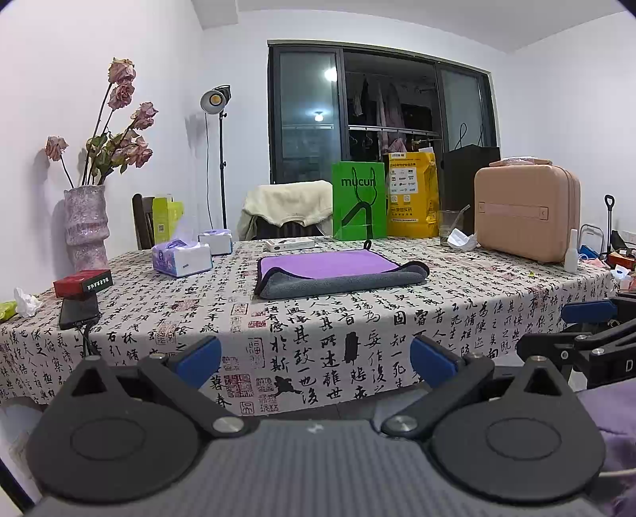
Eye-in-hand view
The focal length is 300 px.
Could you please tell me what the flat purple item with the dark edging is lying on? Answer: A cloth printed with black characters
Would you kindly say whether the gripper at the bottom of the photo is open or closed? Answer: The gripper is open.
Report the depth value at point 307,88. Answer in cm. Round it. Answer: Roughly 228 centimetres from the viewpoint.
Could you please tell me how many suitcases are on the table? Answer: One suitcase
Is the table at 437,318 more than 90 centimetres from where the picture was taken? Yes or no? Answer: No.
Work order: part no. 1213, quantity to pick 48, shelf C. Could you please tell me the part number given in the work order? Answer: The part number in the work order is 1213.
